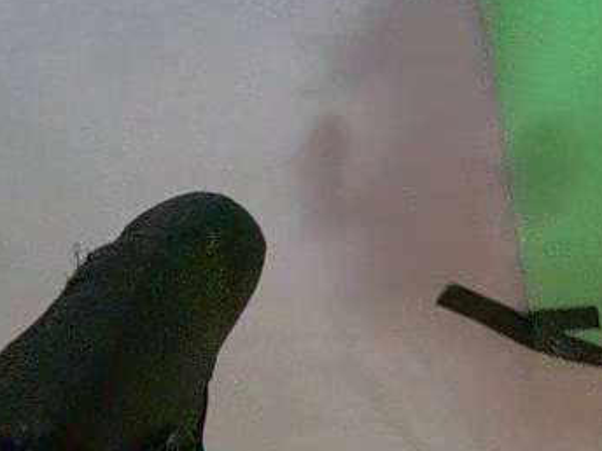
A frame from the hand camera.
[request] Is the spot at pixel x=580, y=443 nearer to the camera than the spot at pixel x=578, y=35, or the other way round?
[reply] spot at pixel x=578, y=35
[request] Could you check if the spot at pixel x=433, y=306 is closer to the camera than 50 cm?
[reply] Yes
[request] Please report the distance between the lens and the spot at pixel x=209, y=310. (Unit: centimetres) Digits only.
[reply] 8.9
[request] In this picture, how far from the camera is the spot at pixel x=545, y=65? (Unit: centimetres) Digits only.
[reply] 23.6
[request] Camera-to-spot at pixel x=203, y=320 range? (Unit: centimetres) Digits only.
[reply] 8.7
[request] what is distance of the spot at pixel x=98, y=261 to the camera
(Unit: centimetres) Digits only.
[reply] 8.6
